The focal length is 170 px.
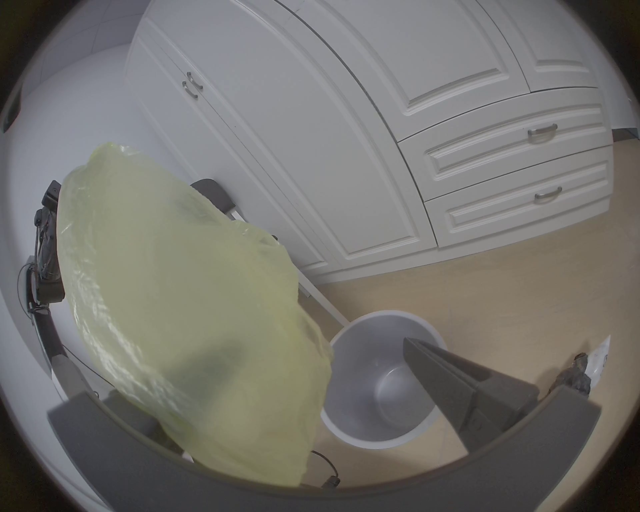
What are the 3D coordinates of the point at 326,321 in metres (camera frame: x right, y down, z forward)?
(0.029, 0.278, 0.713)

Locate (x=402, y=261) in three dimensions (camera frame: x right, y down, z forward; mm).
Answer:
(322, 19, 634)

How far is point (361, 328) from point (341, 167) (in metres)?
0.422

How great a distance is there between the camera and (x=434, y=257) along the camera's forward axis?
1.834 feet

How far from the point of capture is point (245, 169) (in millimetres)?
569

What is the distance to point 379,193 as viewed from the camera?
1.565 ft

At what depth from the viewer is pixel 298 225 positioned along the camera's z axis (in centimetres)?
68.0

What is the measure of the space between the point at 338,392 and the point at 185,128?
3.362 ft

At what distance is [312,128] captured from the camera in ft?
1.332

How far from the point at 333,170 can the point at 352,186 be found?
2.85 inches

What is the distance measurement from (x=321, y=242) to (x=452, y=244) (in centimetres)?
48.7

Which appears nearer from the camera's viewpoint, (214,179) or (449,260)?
(449,260)

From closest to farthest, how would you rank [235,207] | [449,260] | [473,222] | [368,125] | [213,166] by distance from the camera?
[368,125] → [473,222] → [449,260] → [213,166] → [235,207]

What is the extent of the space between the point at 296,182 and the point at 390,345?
545mm

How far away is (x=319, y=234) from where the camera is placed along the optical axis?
0.674 metres

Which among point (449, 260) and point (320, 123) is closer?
point (320, 123)

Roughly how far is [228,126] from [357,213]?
0.540m

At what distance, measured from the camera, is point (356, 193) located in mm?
504

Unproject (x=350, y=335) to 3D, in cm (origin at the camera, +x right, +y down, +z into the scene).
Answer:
(6.4, 16.0, 33.2)

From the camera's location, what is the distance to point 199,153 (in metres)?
0.572

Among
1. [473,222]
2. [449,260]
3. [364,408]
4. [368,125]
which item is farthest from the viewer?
[449,260]

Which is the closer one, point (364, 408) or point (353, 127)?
point (364, 408)

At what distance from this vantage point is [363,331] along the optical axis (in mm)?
333
